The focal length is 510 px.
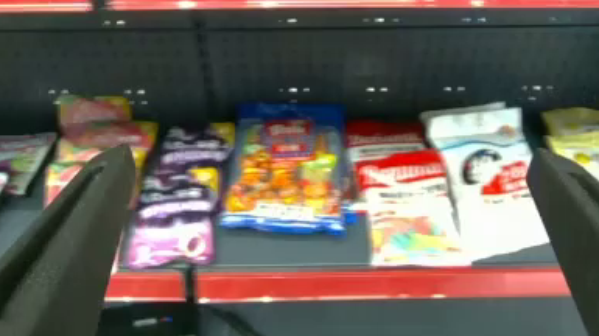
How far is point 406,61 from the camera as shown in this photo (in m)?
0.758

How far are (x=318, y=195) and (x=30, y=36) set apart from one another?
18.04 inches

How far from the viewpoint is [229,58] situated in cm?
74.6

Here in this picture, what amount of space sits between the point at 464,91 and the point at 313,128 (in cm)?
24.6

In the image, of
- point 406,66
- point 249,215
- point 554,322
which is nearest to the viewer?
point 249,215

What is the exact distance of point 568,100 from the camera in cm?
81.8

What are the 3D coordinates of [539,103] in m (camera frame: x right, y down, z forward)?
(0.382, -0.102, 0.822)

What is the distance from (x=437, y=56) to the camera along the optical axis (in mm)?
753

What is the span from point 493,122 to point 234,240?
1.338 feet

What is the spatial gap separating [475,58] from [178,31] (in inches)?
16.87

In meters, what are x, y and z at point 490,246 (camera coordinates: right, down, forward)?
(0.244, 0.101, 0.649)

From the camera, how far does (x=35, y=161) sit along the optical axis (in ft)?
2.460

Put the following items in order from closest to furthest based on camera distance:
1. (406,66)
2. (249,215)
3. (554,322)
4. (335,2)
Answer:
(335,2) → (249,215) → (406,66) → (554,322)

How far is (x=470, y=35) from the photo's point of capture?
2.393ft

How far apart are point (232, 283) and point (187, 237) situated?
0.083 m

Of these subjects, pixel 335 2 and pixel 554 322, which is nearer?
pixel 335 2

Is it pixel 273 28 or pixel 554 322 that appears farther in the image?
pixel 554 322

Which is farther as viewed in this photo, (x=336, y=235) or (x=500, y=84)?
(x=500, y=84)

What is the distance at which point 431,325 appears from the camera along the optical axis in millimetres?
993

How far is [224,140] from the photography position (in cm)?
76.4

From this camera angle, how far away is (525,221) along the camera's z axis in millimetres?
662

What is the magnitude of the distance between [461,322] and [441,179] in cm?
45.6

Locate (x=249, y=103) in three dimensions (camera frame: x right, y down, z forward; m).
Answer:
(-0.077, -0.098, 0.798)
